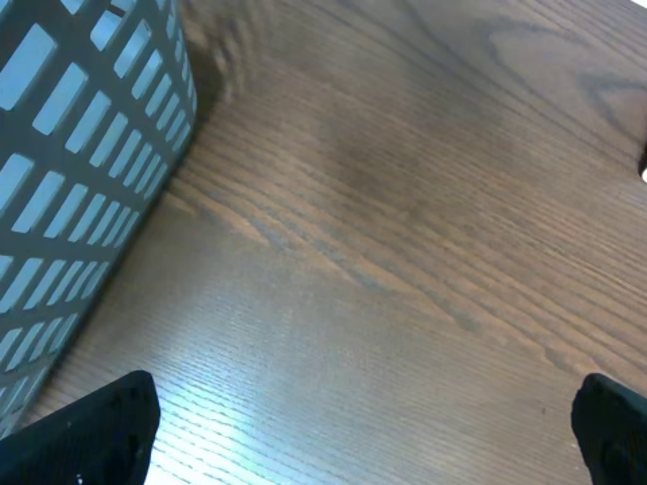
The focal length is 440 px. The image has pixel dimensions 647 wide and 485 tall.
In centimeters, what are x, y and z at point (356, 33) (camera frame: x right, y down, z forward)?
(2.8, -17.8, 37.0)

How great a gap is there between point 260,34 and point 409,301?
24.9 cm

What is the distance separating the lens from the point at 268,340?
1.107 feet

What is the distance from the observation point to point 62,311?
26.3 centimetres

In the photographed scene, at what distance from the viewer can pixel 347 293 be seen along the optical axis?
34.5 cm

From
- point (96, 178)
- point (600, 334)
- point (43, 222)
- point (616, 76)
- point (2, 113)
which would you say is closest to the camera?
point (2, 113)

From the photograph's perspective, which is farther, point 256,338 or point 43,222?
point 256,338

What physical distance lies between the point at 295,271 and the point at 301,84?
153mm

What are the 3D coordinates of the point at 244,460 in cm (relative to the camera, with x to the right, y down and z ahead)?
(-5.8, 16.0, 32.7)

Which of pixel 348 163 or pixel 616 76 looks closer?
pixel 348 163

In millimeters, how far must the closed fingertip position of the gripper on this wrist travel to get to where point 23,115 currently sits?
133

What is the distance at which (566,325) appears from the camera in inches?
13.87

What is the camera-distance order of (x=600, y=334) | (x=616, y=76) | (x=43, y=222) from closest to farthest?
(x=43, y=222), (x=600, y=334), (x=616, y=76)

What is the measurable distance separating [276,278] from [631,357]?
30.9 centimetres

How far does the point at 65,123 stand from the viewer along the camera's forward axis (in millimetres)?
165

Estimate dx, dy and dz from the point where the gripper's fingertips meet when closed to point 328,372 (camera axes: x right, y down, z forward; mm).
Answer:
(-4, 66, 242)

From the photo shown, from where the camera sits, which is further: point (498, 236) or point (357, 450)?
point (498, 236)

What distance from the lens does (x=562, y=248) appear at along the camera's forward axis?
35.9cm

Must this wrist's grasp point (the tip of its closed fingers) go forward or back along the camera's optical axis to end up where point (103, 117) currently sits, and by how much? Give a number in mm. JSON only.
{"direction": "forward", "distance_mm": 93}

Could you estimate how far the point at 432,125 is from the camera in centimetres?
36.4

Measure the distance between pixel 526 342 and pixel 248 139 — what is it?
0.921 feet

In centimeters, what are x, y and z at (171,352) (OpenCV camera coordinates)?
(-11.1, 8.1, 33.2)

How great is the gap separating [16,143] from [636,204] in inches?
17.27

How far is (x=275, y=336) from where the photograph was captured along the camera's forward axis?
1.108ft

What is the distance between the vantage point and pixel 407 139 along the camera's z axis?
36.1 centimetres

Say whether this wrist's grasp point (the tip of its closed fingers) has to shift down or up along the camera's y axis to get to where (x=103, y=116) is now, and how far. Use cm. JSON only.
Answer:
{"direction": "up", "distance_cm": 8.6}

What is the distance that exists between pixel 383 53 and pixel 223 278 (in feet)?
0.751
